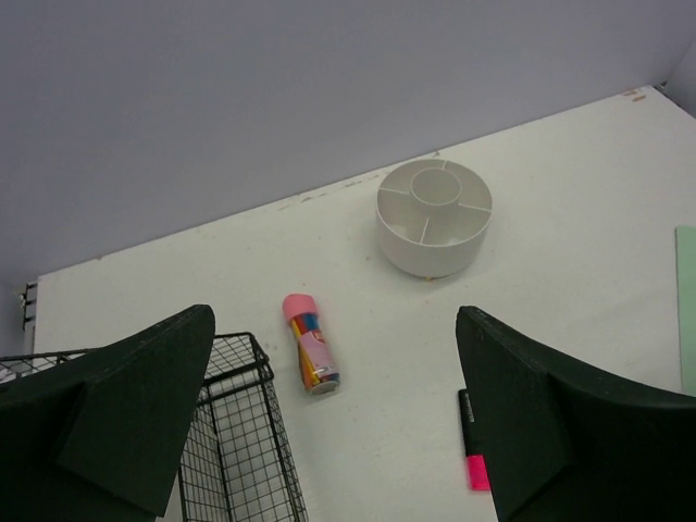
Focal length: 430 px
[request] lateral offset of the pink tube from the gripper fingers?
(1) 3.9 cm to the right
(2) 3.9 cm to the left
[reply] (2) 3.9 cm to the left
[request] From the fingertips, how far forward (along the gripper axis) is the pink tube?
(1) 30.0 cm
(2) 15.3 cm
[reply] (2) 15.3 cm
